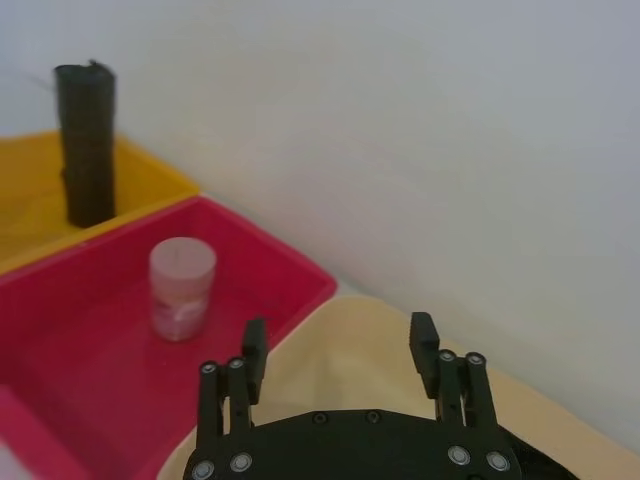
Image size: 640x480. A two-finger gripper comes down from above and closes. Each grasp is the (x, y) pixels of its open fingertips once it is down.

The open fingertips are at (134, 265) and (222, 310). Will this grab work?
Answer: Yes

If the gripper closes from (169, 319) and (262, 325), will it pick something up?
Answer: No

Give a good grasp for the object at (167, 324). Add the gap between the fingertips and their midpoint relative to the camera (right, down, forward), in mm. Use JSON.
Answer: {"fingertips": [[135, 280], [224, 287]], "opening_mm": 71, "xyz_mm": [-116, 37, 330]}

